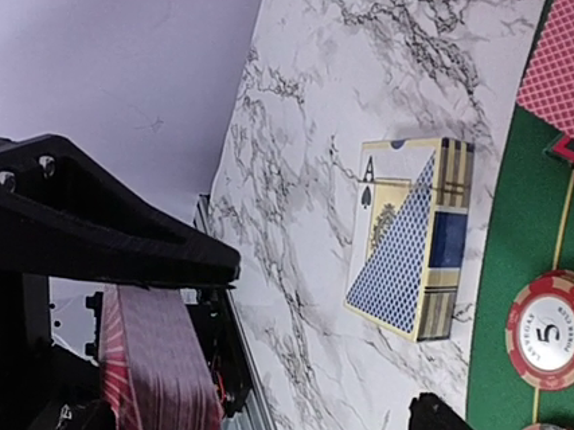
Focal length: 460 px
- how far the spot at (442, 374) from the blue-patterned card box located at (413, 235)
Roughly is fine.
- The direct distance between the spot at (442, 374) and the blue-patterned card box located at (413, 235) works out to 7 centimetres.
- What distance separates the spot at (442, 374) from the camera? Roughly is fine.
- From the lens, the spot at (442, 374) is about 20 centimetres away.
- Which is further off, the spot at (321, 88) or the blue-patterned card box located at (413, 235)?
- Of the spot at (321, 88) and the blue-patterned card box located at (413, 235), the one farther from the camera is the spot at (321, 88).
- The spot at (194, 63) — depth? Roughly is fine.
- The range from the camera to the spot at (194, 63) is 55 centimetres.
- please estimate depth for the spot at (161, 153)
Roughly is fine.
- The image puts the spot at (161, 153) at a depth of 61 centimetres.
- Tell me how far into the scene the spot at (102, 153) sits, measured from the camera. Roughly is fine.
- The range from the camera to the spot at (102, 153) is 58 centimetres.
